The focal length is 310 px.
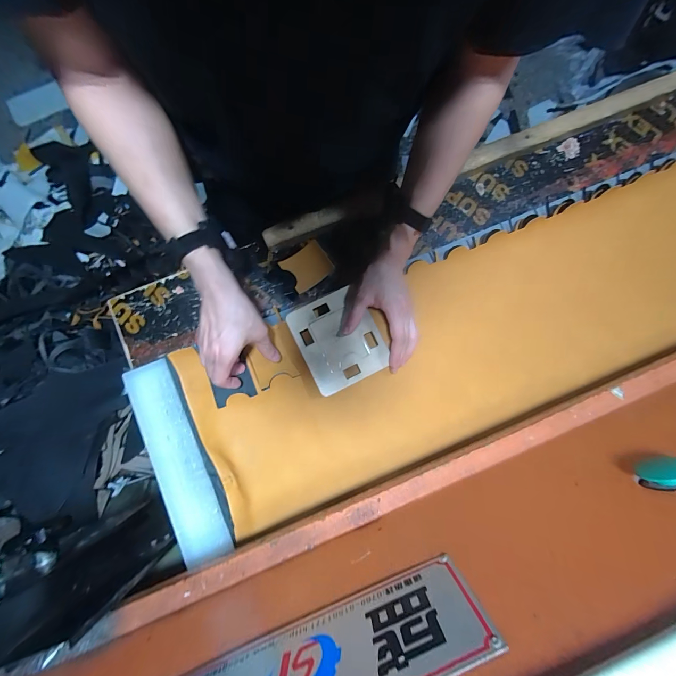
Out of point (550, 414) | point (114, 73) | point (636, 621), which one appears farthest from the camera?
point (550, 414)

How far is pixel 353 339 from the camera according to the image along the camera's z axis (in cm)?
50.2

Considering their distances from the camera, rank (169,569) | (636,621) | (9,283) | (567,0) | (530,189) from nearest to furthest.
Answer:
(636,621) → (567,0) → (169,569) → (530,189) → (9,283)

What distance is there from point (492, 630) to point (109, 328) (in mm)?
1297

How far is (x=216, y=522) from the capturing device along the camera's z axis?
485mm

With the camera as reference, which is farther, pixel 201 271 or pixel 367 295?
pixel 367 295

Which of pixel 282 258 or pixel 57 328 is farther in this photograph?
pixel 57 328

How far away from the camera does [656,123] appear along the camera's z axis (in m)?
0.623

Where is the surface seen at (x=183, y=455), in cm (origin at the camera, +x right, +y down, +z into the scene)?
(-24.4, 18.6, 49.6)

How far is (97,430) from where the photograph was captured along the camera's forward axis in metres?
0.948

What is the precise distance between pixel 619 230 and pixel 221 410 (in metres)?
1.289

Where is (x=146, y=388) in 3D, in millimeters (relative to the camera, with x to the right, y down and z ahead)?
(-311, 81, 508)

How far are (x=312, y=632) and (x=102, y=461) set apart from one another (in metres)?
0.956

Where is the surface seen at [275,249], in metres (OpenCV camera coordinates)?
(-0.113, -0.161, 0.568)

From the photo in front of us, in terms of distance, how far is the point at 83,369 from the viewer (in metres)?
1.020

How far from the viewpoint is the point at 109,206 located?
1.362m

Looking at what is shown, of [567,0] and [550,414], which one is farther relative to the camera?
[550,414]

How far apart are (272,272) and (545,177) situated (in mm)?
552

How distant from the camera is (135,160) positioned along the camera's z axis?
0.349 metres

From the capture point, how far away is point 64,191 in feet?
4.430

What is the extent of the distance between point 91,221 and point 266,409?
1.340 m

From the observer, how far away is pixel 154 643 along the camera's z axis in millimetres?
336

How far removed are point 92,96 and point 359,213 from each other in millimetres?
366
